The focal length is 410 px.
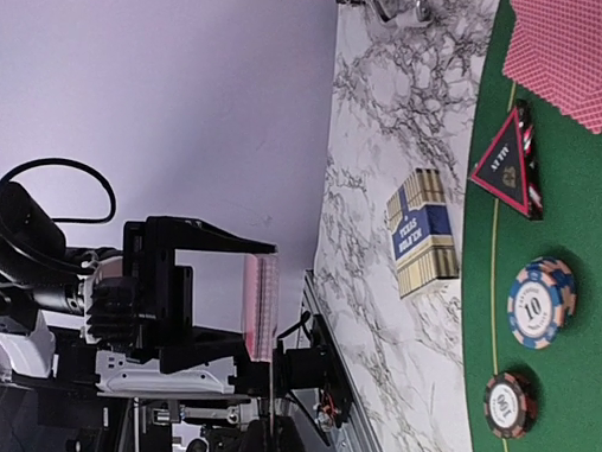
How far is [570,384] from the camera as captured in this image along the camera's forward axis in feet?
0.55

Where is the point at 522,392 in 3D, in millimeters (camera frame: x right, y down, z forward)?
(122, 89, 189)

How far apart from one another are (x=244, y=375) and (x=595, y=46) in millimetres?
515

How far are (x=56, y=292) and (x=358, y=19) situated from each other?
18.24 inches

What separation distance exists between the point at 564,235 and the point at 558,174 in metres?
0.03

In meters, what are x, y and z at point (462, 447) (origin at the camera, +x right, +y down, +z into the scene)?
(0.120, 0.159, 0.251)

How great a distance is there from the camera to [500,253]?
0.770 feet

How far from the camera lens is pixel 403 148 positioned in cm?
37.6

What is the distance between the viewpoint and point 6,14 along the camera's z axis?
0.48 m

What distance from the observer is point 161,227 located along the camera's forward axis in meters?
0.26

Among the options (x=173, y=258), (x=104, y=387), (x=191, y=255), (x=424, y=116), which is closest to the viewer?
(x=173, y=258)

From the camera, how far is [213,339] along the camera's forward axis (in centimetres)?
29.5

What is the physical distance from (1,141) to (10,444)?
3517 millimetres

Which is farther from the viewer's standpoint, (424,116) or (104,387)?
(104,387)

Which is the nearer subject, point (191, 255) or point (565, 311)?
point (565, 311)

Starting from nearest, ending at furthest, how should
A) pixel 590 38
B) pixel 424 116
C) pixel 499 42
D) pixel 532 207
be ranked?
pixel 590 38 → pixel 532 207 → pixel 499 42 → pixel 424 116

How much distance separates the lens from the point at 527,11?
192 millimetres

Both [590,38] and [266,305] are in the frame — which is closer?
[590,38]

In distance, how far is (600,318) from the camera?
0.503 feet

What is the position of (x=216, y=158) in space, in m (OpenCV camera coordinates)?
(-0.139, -0.112, 0.659)

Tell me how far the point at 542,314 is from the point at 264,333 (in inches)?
5.97

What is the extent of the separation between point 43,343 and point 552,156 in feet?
1.67

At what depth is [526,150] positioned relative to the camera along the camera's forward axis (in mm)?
201
